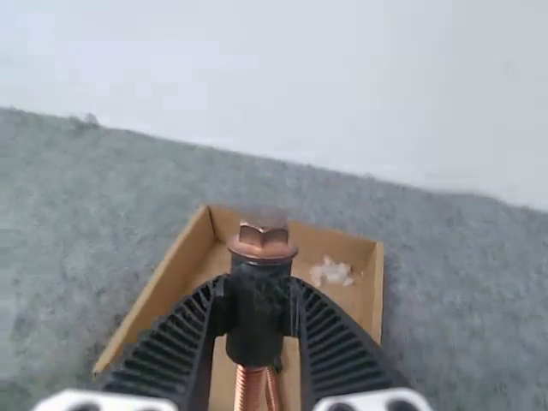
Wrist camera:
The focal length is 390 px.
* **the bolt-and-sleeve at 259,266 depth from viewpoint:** 11.3 centimetres.
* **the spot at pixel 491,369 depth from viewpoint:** 28.1 centimetres.
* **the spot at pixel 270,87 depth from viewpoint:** 45.5 centimetres.
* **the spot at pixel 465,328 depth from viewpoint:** 30.5 centimetres.
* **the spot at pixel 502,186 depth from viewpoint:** 45.0 centimetres.
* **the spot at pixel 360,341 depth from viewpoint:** 9.2 centimetres.
